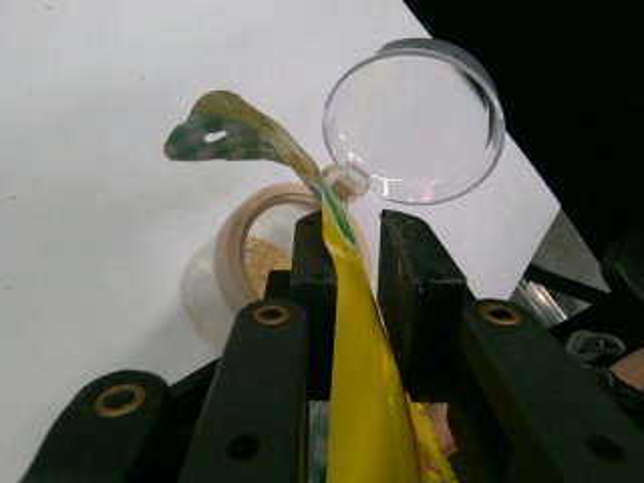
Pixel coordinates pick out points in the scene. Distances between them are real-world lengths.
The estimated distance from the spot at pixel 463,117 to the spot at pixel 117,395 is 6.8 in.
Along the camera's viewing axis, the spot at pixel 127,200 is 10.6 in out.
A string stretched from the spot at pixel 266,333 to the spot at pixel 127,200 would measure 9.2 in.
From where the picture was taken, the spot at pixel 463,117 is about 7.4 in away.
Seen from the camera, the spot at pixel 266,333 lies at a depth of 2.8 in.
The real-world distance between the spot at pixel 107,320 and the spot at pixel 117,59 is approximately 6.9 in.
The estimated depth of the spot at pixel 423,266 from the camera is 3.3 in.
